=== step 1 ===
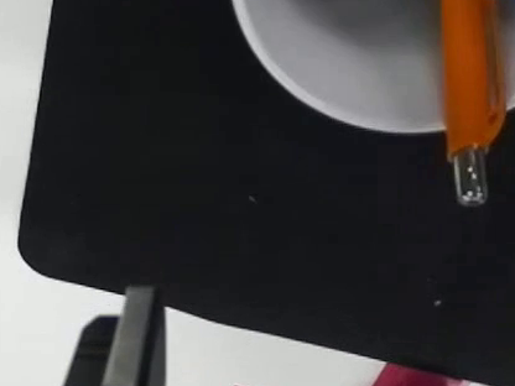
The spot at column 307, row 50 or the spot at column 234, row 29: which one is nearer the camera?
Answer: The spot at column 307, row 50
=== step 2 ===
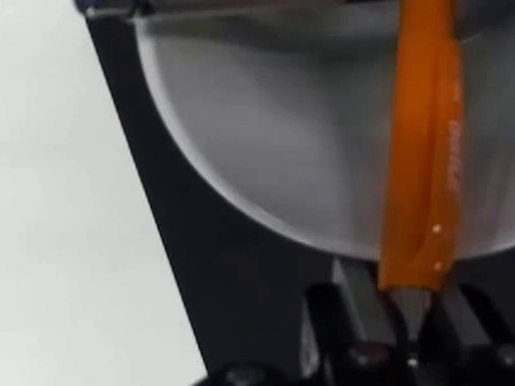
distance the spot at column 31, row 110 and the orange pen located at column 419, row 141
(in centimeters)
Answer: About 15.5cm
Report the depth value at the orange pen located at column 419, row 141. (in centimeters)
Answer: About 15.5cm
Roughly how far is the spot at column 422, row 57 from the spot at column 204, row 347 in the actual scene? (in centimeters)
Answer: About 18.7cm
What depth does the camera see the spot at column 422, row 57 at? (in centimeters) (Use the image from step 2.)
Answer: About 15.7cm
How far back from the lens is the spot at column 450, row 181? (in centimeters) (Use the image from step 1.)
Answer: About 34.5cm
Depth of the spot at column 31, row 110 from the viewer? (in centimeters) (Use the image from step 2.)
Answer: About 27.1cm
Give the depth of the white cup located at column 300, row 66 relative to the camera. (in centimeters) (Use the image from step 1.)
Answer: About 21.2cm
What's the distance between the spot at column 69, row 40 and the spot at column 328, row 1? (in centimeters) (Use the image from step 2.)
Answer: About 12.4cm
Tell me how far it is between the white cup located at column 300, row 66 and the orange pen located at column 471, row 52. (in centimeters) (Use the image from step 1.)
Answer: About 4.1cm
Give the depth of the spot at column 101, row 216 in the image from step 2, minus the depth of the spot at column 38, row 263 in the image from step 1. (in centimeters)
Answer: -9.3cm
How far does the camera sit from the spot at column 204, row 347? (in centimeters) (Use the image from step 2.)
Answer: About 31.6cm
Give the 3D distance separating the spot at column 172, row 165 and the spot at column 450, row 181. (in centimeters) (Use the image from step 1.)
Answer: About 11.3cm
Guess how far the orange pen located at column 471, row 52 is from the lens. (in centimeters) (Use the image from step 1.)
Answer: About 20.5cm
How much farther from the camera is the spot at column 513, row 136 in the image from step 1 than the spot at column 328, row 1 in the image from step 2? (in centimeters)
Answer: 17.9cm
